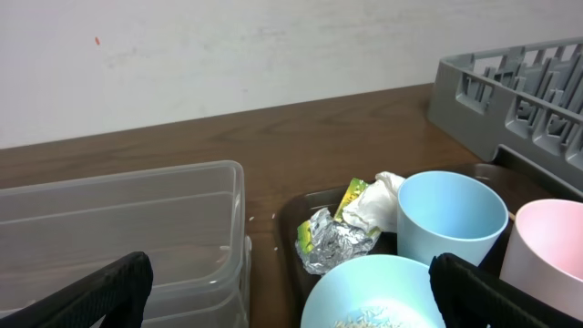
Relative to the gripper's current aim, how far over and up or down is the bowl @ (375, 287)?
Relative to where the gripper currently aims, the bowl @ (375, 287) lies 6.3 cm right and 11.2 cm down.
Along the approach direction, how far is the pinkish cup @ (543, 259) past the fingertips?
Projected onto the approach axis, the distance from the fingertips to the pinkish cup @ (543, 259) comes to 6.2 cm.
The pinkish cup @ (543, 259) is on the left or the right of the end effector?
The side of the gripper that the pinkish cup @ (543, 259) is on is the right.
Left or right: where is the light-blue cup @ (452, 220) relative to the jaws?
Aligning the TCP with the light-blue cup @ (452, 220) requires a shift to the right.
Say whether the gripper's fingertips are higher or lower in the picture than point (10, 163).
The gripper's fingertips are lower in the picture.
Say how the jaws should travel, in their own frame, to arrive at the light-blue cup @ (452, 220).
In the end effector's own frame, reaching the light-blue cup @ (452, 220) takes a move of 13.8 cm right, 8.4 cm down and 13.8 cm forward.
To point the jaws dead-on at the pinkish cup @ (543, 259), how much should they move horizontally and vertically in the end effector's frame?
To line the gripper up with the pinkish cup @ (543, 259) in its own frame, it should move 15.0 cm right and 5.6 cm down.
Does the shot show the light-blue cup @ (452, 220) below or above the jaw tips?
The light-blue cup @ (452, 220) appears above the jaw tips in the shot.
